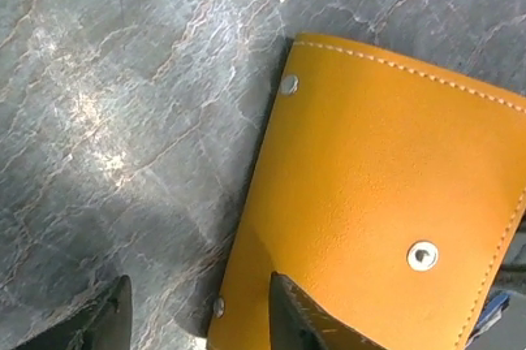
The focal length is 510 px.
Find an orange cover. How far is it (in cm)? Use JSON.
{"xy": [389, 151], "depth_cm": 14.5}
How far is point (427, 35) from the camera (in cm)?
19.1
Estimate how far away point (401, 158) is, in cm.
14.5
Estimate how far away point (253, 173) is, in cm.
16.6
